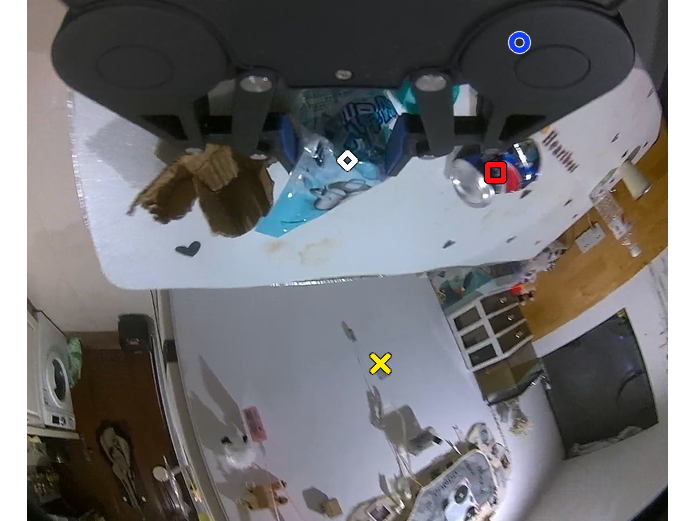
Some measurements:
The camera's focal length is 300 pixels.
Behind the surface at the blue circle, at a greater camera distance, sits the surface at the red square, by 23.2 cm.
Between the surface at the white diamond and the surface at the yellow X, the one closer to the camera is the surface at the white diamond.
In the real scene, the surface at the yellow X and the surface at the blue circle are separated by 109.6 cm, point to point.
